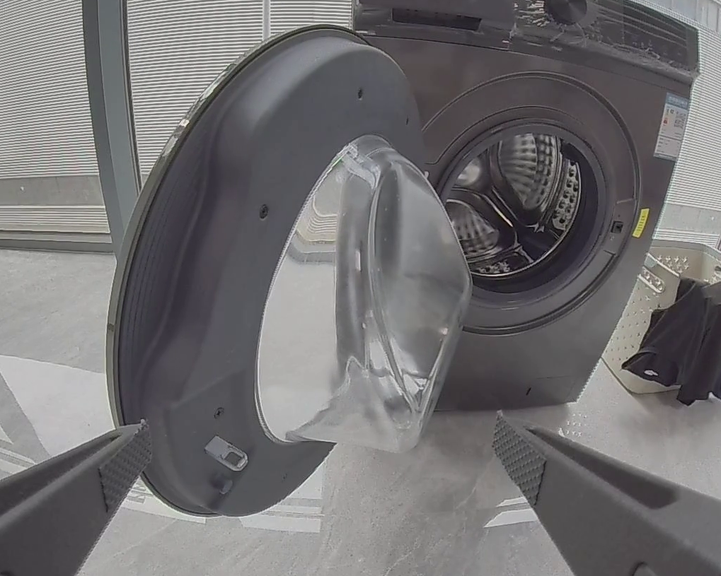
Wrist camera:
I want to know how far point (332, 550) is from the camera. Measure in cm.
54.4 cm

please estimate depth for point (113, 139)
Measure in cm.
101.0 cm

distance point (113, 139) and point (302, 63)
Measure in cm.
120.5 cm

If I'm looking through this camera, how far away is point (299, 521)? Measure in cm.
58.0 cm

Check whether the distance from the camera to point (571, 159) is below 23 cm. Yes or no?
No

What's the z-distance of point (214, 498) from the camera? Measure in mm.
227 mm

